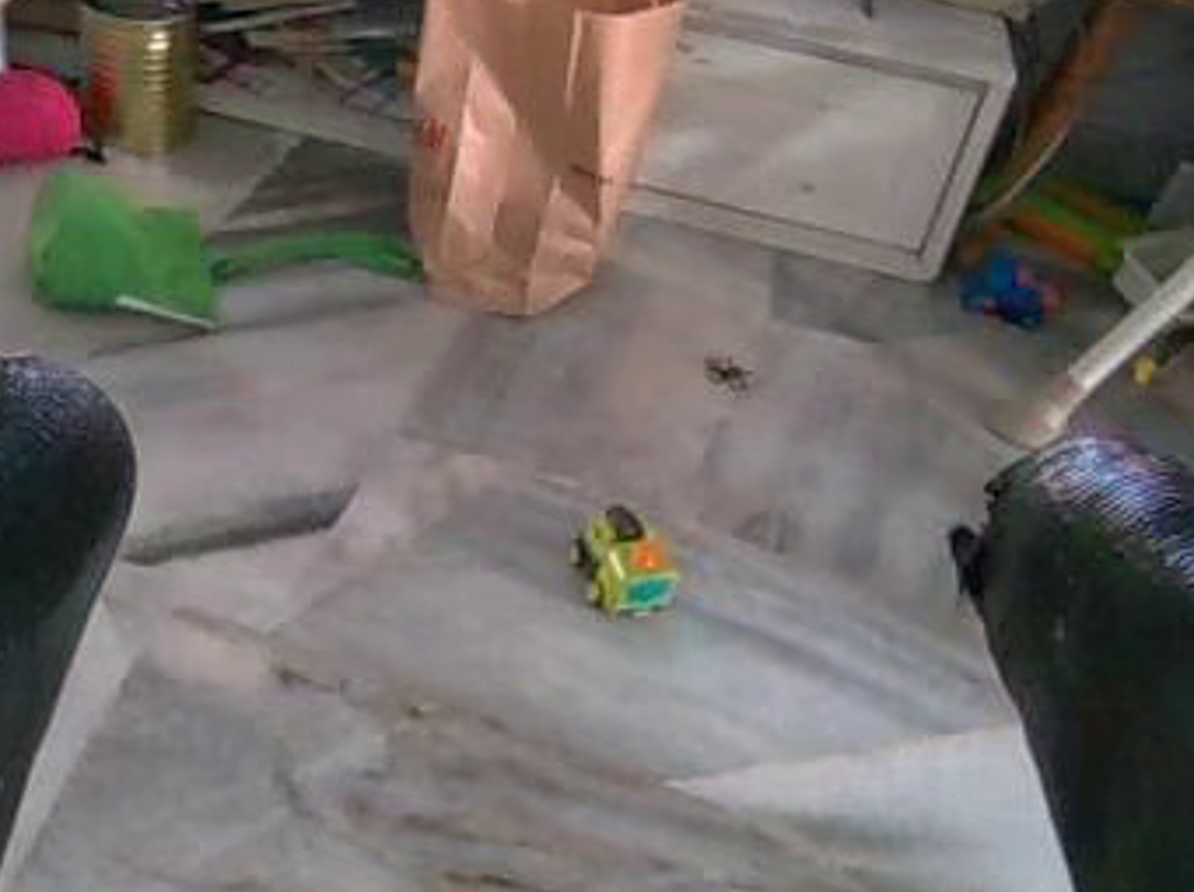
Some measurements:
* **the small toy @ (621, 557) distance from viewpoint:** 3.9 feet
